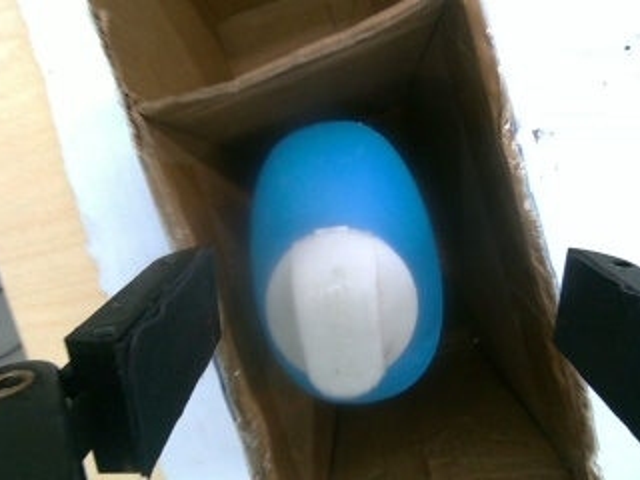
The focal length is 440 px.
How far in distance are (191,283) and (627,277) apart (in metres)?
0.08

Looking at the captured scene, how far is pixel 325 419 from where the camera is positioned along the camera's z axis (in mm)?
200

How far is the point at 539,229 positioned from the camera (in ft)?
0.38

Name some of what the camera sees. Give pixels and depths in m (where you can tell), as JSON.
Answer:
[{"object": "blue bottle", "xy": [347, 263]}, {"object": "cardboard box", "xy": [509, 249], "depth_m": 0.133}]

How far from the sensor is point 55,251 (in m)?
0.32

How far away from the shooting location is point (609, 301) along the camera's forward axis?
77 millimetres

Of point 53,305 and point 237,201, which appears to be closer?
point 237,201

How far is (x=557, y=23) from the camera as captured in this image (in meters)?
0.26

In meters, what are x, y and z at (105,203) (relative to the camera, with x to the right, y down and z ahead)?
(-0.145, -0.025, 0.301)

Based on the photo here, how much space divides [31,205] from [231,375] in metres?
0.28

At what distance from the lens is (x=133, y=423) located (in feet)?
0.22

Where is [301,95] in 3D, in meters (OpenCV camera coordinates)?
(-0.006, -0.049, 0.147)

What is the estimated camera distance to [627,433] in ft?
0.90

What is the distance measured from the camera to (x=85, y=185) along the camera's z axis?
0.30m

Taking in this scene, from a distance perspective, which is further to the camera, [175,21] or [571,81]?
[571,81]

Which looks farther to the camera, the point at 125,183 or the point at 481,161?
the point at 125,183

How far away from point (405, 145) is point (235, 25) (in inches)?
5.23

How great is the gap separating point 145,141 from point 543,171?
0.24 meters
